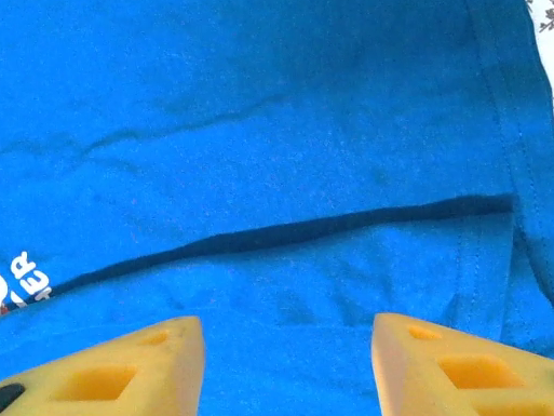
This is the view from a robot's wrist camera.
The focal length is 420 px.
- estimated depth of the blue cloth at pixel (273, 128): 186 millimetres
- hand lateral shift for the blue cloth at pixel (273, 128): left by 4 millimetres
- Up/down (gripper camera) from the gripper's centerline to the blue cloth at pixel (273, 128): up
